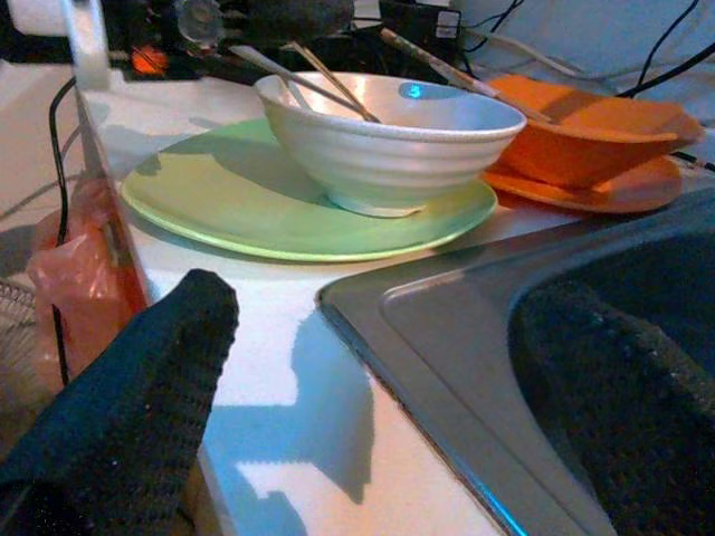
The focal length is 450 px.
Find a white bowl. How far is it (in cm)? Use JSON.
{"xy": [321, 136], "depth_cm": 21.5}
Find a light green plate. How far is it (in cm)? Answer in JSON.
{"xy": [225, 189], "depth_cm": 28.5}
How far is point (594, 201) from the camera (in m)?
0.32
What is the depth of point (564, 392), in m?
0.09
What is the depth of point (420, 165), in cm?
21.6
